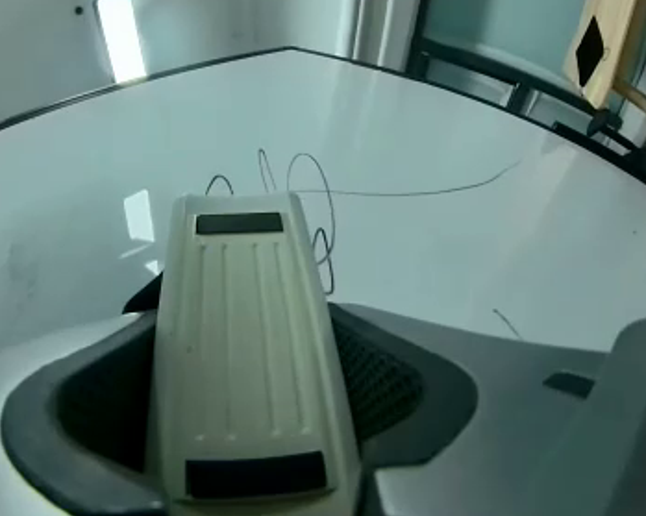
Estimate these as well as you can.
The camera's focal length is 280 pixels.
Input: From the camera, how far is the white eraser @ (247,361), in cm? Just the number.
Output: 9.4
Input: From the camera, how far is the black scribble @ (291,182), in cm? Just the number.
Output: 19.0
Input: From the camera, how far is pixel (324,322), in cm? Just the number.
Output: 10.8
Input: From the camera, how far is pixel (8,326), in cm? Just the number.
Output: 7.8
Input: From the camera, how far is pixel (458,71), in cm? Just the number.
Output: 189.4
